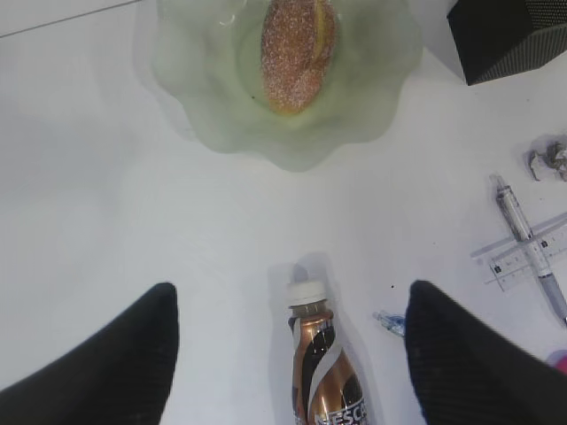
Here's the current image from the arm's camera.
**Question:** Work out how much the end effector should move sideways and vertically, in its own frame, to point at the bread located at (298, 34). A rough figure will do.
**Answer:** right by 1 cm and up by 7 cm

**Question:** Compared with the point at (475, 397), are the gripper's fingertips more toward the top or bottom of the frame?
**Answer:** top

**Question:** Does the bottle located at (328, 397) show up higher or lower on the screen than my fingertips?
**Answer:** lower

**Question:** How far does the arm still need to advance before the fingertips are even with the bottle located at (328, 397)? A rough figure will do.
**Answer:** roughly 15 cm

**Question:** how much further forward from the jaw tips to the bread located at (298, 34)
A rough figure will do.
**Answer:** roughly 27 cm

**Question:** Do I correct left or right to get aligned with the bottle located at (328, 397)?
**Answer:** right

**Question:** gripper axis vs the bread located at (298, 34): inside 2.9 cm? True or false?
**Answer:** false

